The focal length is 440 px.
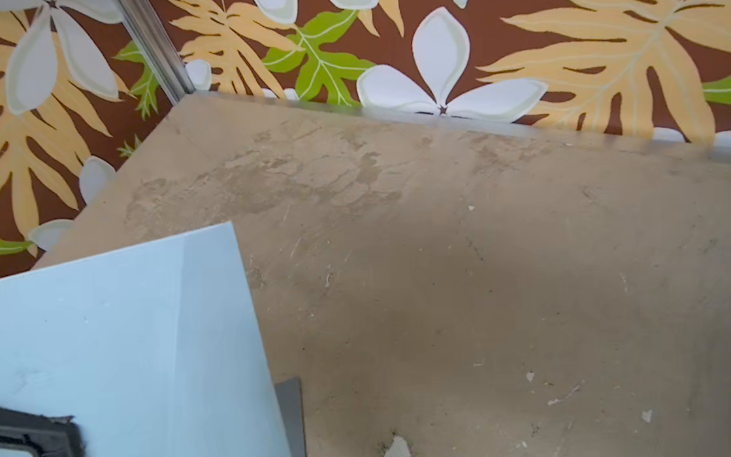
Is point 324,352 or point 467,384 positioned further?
point 324,352

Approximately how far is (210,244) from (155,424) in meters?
0.068

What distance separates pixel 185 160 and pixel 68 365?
0.522m

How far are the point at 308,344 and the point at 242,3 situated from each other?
0.439 metres

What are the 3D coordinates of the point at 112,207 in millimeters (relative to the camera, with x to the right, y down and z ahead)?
(-368, -28, 598)

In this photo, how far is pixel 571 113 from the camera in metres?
0.505

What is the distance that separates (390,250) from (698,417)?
9.95 inches

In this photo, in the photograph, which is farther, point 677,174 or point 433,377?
point 677,174

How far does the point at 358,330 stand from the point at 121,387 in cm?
26.1

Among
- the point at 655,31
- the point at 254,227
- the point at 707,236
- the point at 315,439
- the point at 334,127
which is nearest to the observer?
the point at 315,439

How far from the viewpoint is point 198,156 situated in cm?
62.2

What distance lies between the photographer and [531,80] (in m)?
0.500

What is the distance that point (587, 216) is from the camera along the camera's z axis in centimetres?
42.0

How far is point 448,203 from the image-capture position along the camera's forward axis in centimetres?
46.3

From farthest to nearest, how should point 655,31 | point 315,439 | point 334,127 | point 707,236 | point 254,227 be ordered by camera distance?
point 334,127, point 254,227, point 655,31, point 707,236, point 315,439

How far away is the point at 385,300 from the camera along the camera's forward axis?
16.09 inches

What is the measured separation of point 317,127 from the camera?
0.592 metres

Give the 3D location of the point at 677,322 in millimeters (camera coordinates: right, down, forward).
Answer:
(221, 66, 347)

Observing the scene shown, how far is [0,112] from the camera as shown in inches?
21.44

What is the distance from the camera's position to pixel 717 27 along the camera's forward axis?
1.321ft

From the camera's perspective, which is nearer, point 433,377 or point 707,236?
point 433,377

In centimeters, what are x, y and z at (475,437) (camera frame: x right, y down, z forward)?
(7.8, 14.3, 32.2)

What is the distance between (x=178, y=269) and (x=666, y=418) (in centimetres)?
32.5
